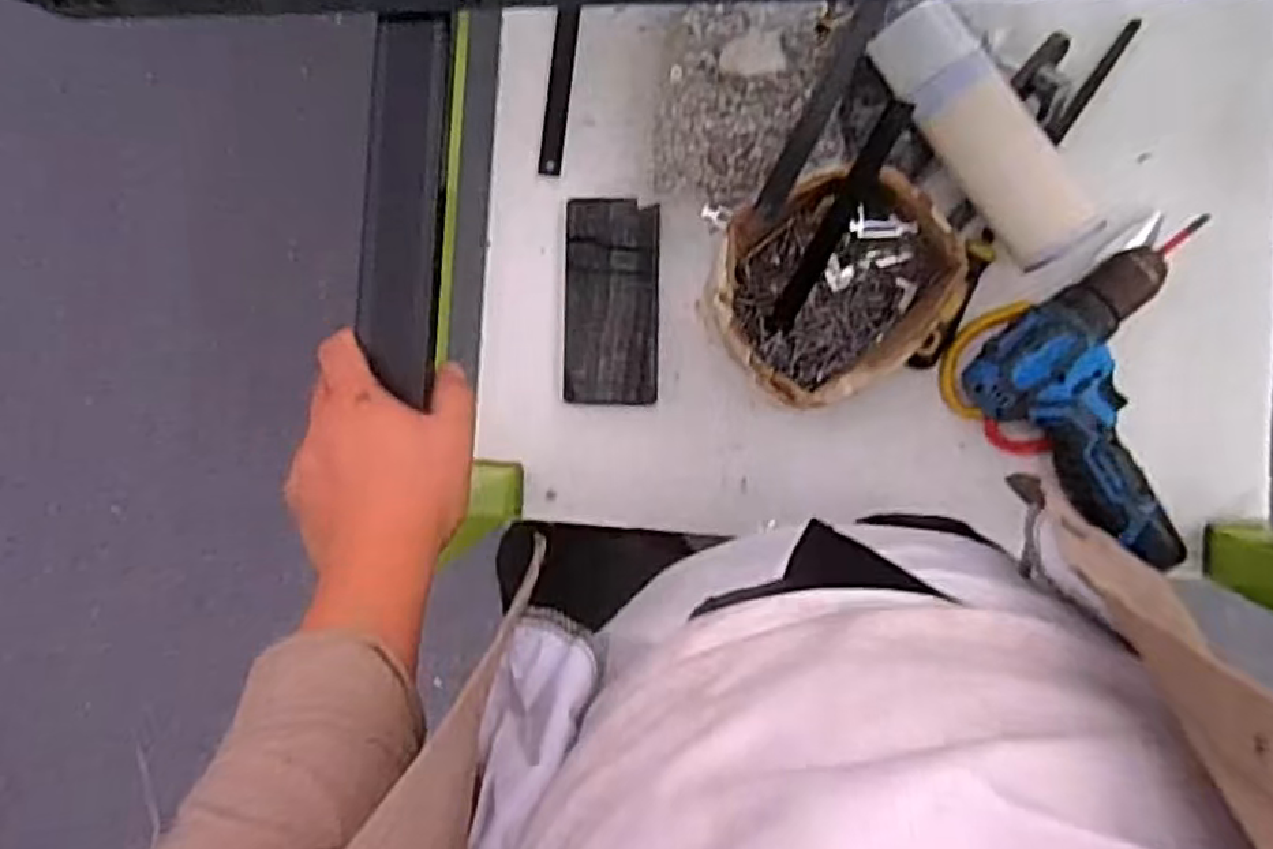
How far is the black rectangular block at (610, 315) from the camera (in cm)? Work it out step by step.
Endpoints: (614, 197), (610, 406)
Real size ≈ 17.1 cm
Size in pixels = √((614 - 610)² + (406 - 197)²) = 209 px
Focal length ≈ 940 px
Depth = focal length × real size / size in pixels = 940 × 17.1 / 209 = 76.9 cm
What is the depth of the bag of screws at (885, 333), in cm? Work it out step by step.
Endpoints: (727, 352), (943, 220)
Real size ≈ 18.9 cm
Size in pixels = √((943 - 727)² + (352 - 220)²) = 253 px
Depth = focal length × real size / size in pixels = 940 × 18.9 / 253 = 70.2 cm
